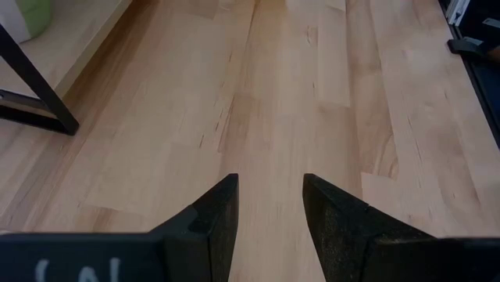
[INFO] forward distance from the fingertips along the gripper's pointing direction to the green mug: 98mm
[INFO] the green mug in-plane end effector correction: 168mm left; 80mm up
